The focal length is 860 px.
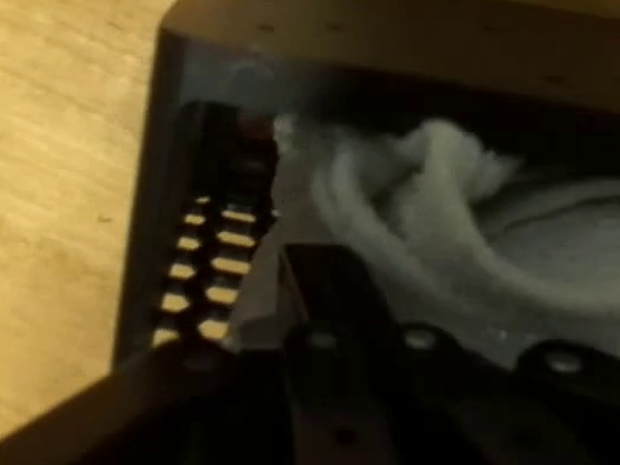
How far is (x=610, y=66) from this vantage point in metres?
0.191

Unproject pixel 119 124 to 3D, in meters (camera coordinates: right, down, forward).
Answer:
(-0.063, -0.036, 0.279)

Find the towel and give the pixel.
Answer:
[585, 274]

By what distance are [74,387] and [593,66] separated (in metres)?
0.219

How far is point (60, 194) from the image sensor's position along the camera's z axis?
289 mm

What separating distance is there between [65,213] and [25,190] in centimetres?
1.6

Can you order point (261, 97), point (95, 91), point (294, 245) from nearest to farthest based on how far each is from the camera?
1. point (261, 97)
2. point (294, 245)
3. point (95, 91)

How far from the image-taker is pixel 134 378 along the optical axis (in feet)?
0.376

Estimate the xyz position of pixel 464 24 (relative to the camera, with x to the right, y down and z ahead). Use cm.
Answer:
(3.5, -4.9, 20.9)

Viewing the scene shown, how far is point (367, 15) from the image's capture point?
0.638 ft

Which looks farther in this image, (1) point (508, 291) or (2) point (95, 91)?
(2) point (95, 91)

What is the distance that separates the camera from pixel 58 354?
0.316 metres

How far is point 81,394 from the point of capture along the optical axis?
0.111 m

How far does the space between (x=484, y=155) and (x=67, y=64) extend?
0.164m

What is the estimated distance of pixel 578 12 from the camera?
0.877ft

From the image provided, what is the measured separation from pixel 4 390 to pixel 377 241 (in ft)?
0.715

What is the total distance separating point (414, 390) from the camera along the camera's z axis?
120 millimetres

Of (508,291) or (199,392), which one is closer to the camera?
(199,392)
